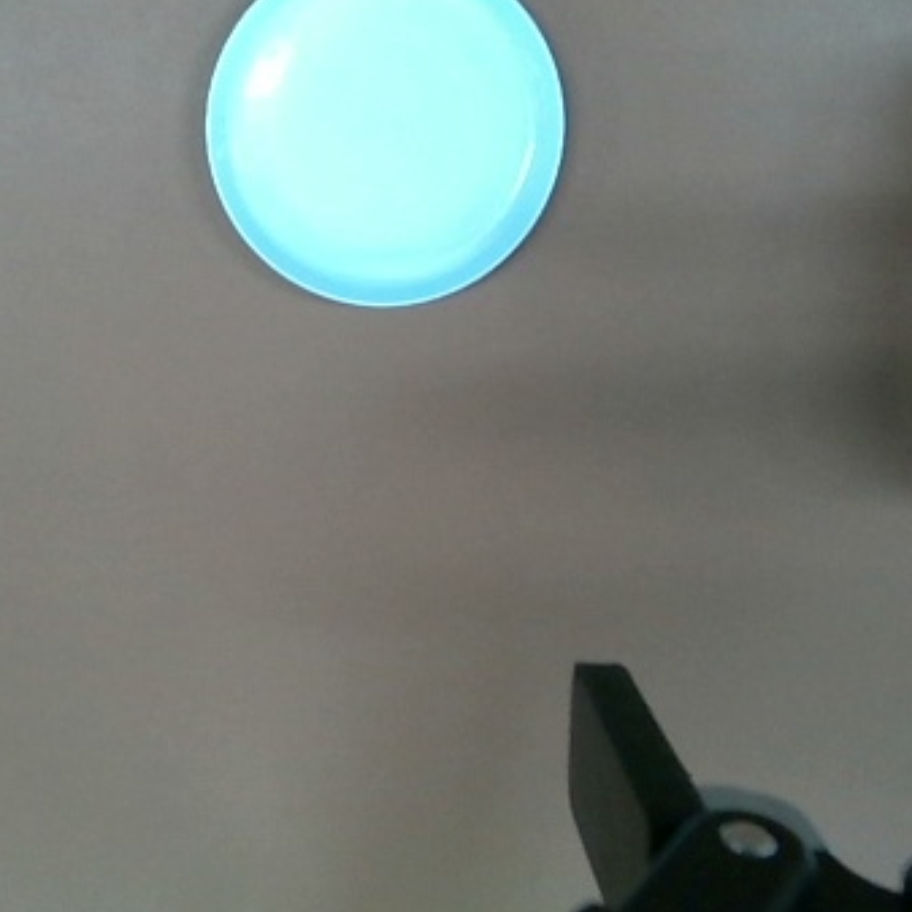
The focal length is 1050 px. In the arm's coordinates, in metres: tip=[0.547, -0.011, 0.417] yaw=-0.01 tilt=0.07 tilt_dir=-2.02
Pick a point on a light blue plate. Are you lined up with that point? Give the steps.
Light blue plate: at (388, 112)
Spot straight below the gripper: (333, 320)
Offset right in the image ≈ 0.031 m
Offset up in the image ≈ 0.112 m
Image right, in the arm's axes = (cos(yaw), sin(yaw)) = (cos(-0.01), sin(-0.01)) = (1.000, -0.010)
Image up, in the arm's axes = (-sin(yaw), cos(yaw)) = (0.010, 1.000)
Move = offset right × image right + offset up × image up = 0.031 × (1.000, -0.010) + 0.112 × (0.010, 1.000) = (0.032, 0.112) m
Target = tip + move = (0.547, -0.011) + (0.032, 0.112) = (0.579, 0.101) m
Distance to move = √(0.032² + 0.112²) = 0.116 m
Lined up (within 0.02 m)? 0.116 ≥ 0.02, so no
